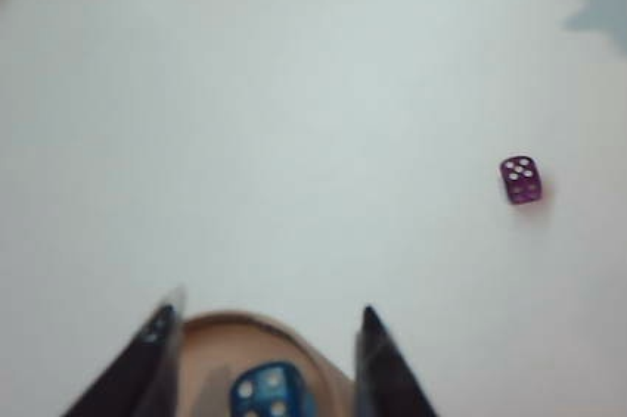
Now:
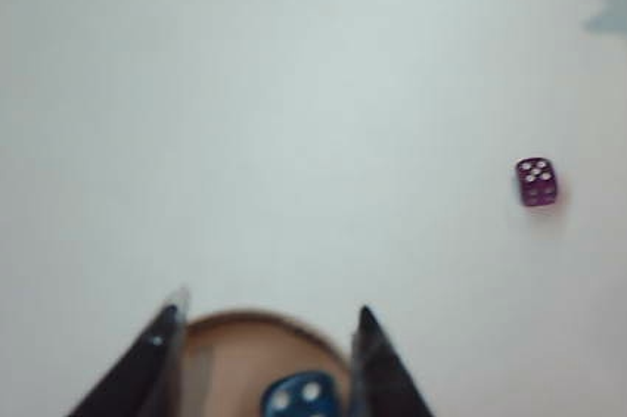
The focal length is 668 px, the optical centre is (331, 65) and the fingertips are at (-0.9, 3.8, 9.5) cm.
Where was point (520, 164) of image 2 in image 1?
[504, 163]
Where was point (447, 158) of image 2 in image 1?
[436, 161]
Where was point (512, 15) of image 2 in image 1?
[494, 19]
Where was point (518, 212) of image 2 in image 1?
[505, 210]
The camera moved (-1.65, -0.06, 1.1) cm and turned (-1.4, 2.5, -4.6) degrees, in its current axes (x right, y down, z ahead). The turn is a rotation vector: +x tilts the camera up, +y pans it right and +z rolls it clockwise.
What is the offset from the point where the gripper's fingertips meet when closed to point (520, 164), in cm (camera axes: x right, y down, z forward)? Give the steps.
In image 1: (504, 163)
Lens distortion: small
Corrected for the turn = (504, 163) rotated by (1.4, -2.5, 4.6) degrees = (465, 158)
Parallax in x = 465 − 520 = -55 px
Pixels from centre = 465 − 331 = 134 px
Depth = (focal length × move right − pixels from centre × move ahead) / parallax = (668 × (-1.65) − 134 × 1.1) / (-55) = (-1102.2 − 147.4) / (-55) = -1249.6 / (-55) = 22.7 cm
Right of the camera = (x − centre x) × depth / focal length = (520 − 331) × 22.7 / 668 = 6.4 cm
Down from the camera = (y − centre y) × depth / focal length = (164 − 65) × 22.7 / 668 = 3.4 cm
From the fingertips = (right, down, depth) − fingertips = (6.4, 3.4, 22.7) − (-0.9, 3.8, 9.5) = (7.3, -0.4, 13.2) cm
Between the fingers? no
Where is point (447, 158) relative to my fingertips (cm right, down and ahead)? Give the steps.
In image 1: (436, 161)
Lens distortion: small
Corrected for the turn = (436, 161) rotated by (1.4, -2.5, 4.6) degrees = (399, 151)
Parallax in x = 399 − 447 = -48 px
Pixels from centre = 399 − 331 = 68 px
Depth = (focal length × move right − pixels from centre × move ahead) / parallax = (668 × (-1.65) − 68 × 1.1) / (-48) = (-1102.2 − 74.8) / (-48) = -1177 / (-48) = 24.5 cm
Right of the camera = (x − centre x) × depth / focal length = (447 − 331) × 24.5 / 668 = 4.3 cm
Down from the camera = (y − centre y) × depth / focal length = (158 − 65) × 24.5 / 668 = 3.4 cm
From the fingertips = (right, down, depth) − fingertips = (4.3, 3.4, 24.5) − (-0.9, 3.8, 9.5) = (5.2, -0.4, 15.0) cm
Between the fingers? no
